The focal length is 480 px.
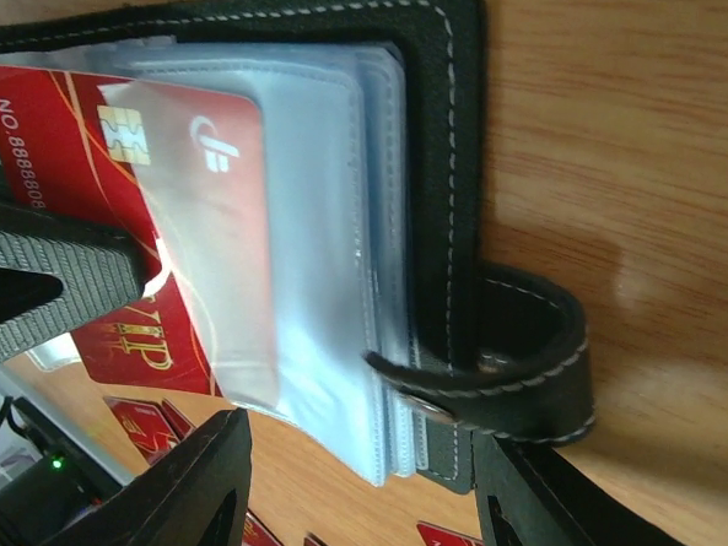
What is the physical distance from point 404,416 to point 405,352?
0.86 inches

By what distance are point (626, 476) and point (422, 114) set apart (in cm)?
7.1

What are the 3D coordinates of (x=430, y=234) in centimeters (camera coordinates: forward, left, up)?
(7.6, -1.0, 0.6)

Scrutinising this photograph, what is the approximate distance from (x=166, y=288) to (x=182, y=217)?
0.073ft

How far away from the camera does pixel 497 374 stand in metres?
0.06

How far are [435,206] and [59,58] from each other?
0.08 m

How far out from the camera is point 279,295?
3.79 inches

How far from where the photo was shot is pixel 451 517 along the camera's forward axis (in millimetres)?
126

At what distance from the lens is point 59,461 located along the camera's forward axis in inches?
16.78

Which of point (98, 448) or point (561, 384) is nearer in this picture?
point (561, 384)

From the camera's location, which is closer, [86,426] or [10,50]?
[10,50]

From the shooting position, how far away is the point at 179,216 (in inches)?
3.84

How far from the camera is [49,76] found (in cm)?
8.4

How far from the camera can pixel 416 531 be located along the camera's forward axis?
0.465 ft

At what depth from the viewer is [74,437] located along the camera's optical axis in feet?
1.40

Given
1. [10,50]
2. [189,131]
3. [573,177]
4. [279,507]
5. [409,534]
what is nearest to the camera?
[573,177]

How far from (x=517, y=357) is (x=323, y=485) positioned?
10.7cm

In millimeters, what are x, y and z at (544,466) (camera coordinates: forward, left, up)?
(69, -26, -28)

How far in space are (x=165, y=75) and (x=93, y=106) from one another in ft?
0.06

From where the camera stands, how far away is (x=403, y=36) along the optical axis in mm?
63

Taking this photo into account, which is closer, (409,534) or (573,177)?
(573,177)

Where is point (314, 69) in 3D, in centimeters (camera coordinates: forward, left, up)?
(6.7, 0.7, 2.9)

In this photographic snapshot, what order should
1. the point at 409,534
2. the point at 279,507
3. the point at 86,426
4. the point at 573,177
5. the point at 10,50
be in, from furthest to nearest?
the point at 86,426 → the point at 279,507 → the point at 409,534 → the point at 10,50 → the point at 573,177
